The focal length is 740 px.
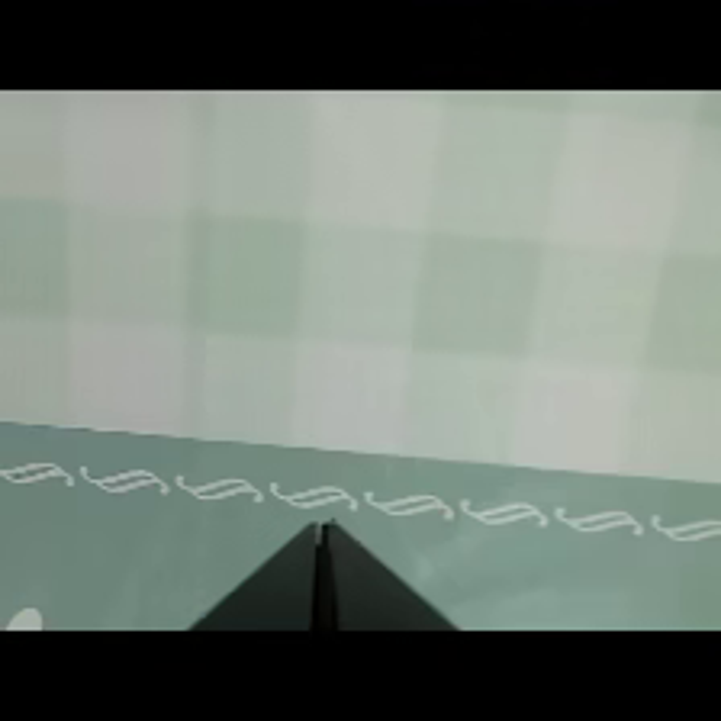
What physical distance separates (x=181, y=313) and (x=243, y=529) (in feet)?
0.28

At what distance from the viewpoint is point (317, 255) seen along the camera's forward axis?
25.2 cm

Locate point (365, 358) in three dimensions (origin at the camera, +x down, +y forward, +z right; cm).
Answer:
(-1.5, 26.3, 1.9)

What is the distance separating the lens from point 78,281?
257mm

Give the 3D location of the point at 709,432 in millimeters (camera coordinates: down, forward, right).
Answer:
(12, 270, 144)

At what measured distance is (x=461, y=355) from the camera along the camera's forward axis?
0.26 meters

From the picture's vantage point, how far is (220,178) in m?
0.25

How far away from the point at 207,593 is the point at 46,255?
5.62 inches

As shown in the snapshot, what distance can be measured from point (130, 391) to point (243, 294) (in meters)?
0.06

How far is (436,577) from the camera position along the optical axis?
0.29 meters

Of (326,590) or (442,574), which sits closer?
(326,590)

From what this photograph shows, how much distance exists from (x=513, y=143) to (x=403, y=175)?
3.7 cm

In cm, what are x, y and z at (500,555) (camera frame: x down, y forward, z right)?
(6.0, 28.7, 7.3)

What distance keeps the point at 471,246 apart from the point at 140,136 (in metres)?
0.12

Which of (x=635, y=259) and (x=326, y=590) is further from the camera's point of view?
(x=635, y=259)

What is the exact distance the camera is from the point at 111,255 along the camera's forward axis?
254 mm

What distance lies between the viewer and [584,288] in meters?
0.25

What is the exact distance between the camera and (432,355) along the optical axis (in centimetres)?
26.2

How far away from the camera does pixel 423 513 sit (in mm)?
281

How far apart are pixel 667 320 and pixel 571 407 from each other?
0.143ft
